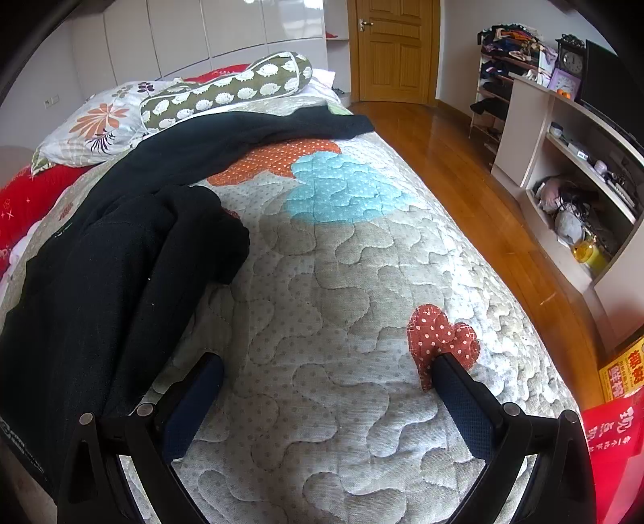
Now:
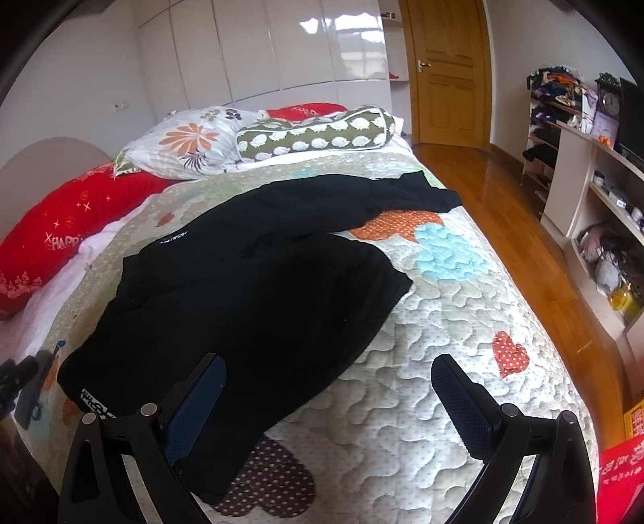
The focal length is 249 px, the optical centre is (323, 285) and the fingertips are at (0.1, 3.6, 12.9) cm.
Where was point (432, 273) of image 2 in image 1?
[308, 216]
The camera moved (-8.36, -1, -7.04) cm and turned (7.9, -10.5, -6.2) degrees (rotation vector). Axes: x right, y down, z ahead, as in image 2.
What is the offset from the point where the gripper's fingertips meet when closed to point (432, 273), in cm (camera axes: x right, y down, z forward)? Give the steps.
Match in image 1: (308, 216)
Lens distortion: too large to triangulate
Depth ~ 22.4 cm
Right of the camera ~ 10.5 cm
Down from the camera ~ -1.1 cm
From the fingertips = (right, down, depth) - fingertips = (10.5, -1.1, 22.4) - (0.1, 3.6, 12.9) = (10.4, -4.7, 9.5) cm
If I closed now, would that point be between the fingertips? no
